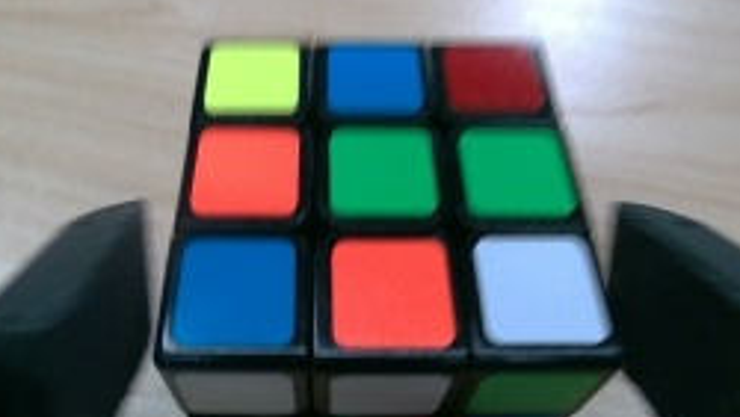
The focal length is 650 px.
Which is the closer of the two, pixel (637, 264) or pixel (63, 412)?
pixel (63, 412)
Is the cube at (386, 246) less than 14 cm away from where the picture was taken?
Yes
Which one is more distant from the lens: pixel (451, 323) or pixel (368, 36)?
pixel (368, 36)
